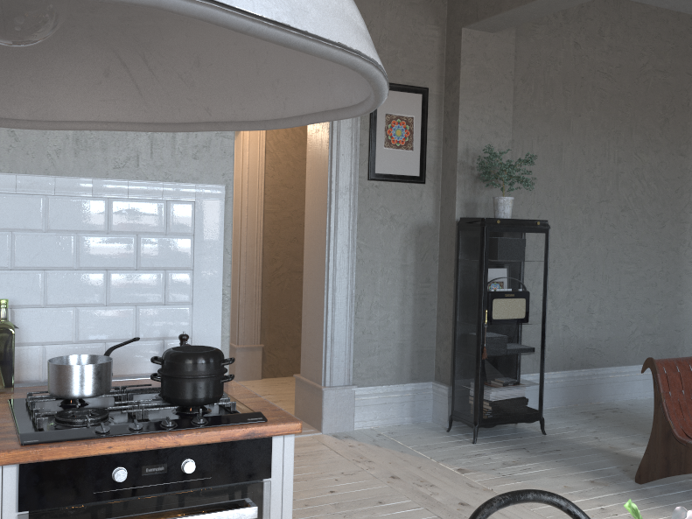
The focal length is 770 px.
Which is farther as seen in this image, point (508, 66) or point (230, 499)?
point (508, 66)

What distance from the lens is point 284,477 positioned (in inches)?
84.1

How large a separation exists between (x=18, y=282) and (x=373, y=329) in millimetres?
3146

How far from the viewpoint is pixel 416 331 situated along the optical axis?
5.50 metres

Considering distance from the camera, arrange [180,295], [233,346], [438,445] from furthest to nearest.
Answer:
[233,346] > [438,445] > [180,295]

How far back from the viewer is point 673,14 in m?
6.47

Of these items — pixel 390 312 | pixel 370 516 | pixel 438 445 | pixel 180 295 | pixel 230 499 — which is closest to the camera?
pixel 230 499

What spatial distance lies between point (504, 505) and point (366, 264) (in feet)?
12.9

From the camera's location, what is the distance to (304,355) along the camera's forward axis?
5.46 meters

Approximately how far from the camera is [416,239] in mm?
5459

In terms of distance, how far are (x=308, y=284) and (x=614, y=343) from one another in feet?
8.91

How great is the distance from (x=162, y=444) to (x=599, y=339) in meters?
5.02

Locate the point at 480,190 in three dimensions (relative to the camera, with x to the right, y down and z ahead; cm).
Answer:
(95, -49, 544)

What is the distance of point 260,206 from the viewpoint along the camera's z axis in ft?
22.4

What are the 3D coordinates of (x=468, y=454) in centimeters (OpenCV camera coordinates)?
(76, 120, 477)

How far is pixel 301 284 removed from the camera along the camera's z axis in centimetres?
705

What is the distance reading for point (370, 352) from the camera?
534cm

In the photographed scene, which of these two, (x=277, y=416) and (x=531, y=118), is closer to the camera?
(x=277, y=416)

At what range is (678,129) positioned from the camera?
6569mm

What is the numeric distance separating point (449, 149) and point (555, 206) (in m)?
1.14

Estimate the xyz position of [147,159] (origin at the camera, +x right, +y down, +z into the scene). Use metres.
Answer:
(-0.68, -0.34, 2.66)

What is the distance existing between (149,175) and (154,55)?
7.20 feet

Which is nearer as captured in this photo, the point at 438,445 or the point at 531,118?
the point at 438,445
